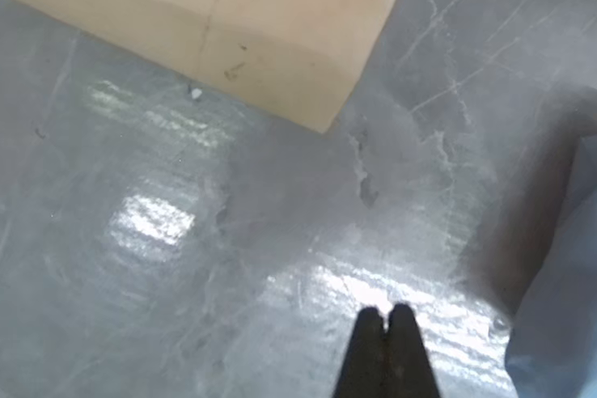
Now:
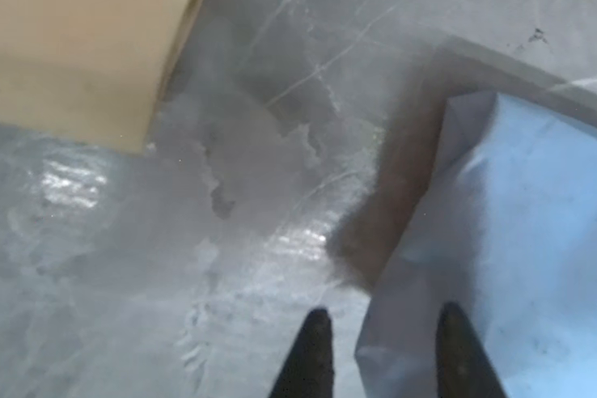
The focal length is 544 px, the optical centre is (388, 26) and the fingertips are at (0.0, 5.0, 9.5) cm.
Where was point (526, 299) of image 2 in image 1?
out of view
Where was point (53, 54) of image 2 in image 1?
[293, 36]
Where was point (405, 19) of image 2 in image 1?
[529, 49]
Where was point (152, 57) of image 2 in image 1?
[364, 44]
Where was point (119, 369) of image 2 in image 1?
[273, 329]
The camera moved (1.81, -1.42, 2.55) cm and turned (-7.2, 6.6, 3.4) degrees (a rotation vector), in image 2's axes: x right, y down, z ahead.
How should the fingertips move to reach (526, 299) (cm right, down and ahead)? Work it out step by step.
Match in image 1: out of view, so can't triangulate
Depth: about 10.4 cm
Right of the camera: about 2.6 cm
Down from the camera: about 4.9 cm
Offset = (right, down, depth) - fingertips = (2.6, 4.9, 10.4) - (0.0, 5.0, 9.5) = (2.6, -0.1, 0.9) cm
Between the fingers? maybe
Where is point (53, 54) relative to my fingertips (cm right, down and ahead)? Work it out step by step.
Match in image 1: (293, 36)
Lens distortion: small
Without the rotation = (293, 36) rotated by (7.2, -6.6, -3.4) degrees = (225, -26)
Disparity in x = 225 - 53 = 172 px
Pixels from centre = 225 - 388 = -163 px
Depth = (focal length * move right - pixels from centre * move ahead) / disparity = (544 * 1.81 - (-163) * 2.55) / 172 = (984.64 - (-415.65)) / 172 = 1400.29 / 172 = 8.1 cm
Right of the camera = (x - centre x) * depth / focal length = (53 - 388) * 8.1 / 544 = -5.0 cm
Down from the camera = (y - centre y) * depth / focal length = (54 - 26) * 8.1 / 544 = 0.4 cm
Offset = (right, down, depth) - fingertips = (-5.0, 0.4, 8.1) - (0.0, 5.0, 9.5) = (-5.0, -4.6, -1.4) cm
Between the fingers? no
